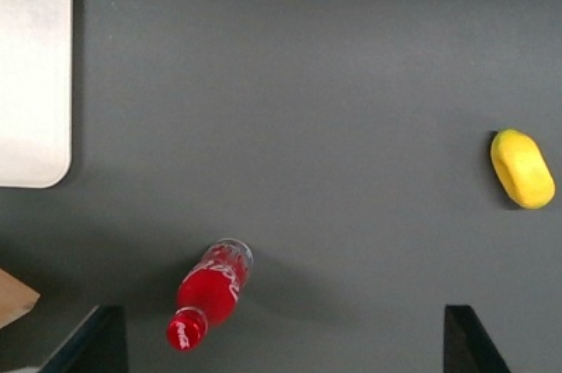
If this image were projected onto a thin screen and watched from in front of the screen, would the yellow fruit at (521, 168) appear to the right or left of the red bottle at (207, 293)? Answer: right
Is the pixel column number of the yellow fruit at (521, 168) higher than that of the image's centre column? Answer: yes
